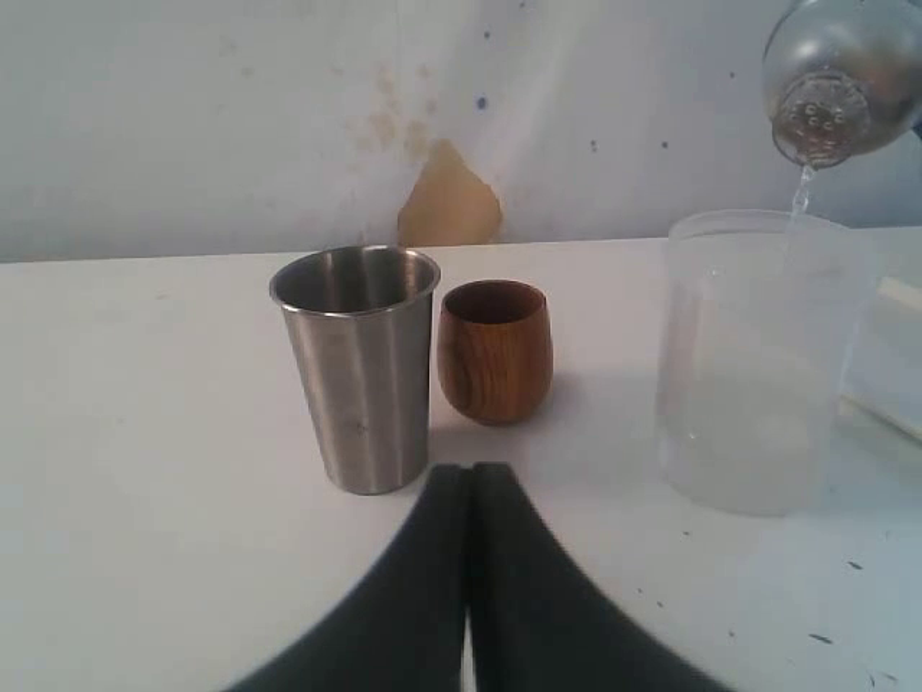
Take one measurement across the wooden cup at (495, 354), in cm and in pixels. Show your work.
Physical size ≈ 9.4 cm
Edges: (495, 280), (495, 424)
Apparent size = 424 - 280 = 144 px
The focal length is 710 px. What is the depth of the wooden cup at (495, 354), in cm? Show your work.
Distance from the camera = focal length * physical size / apparent size = 710 * 9.4 / 144 = 46.3 cm
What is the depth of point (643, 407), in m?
0.48
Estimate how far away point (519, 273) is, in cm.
68.3
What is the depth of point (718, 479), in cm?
38.3
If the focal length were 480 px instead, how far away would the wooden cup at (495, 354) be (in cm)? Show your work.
Distance from the camera = focal length * physical size / apparent size = 480 * 9.4 / 144 = 31.3 cm
